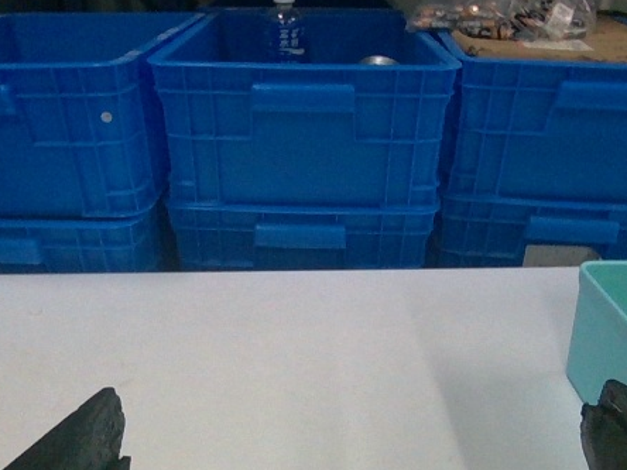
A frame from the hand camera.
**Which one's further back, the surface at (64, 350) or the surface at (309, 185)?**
the surface at (309, 185)

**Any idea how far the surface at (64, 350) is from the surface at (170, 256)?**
21.8 cm

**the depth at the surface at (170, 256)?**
69.1 cm

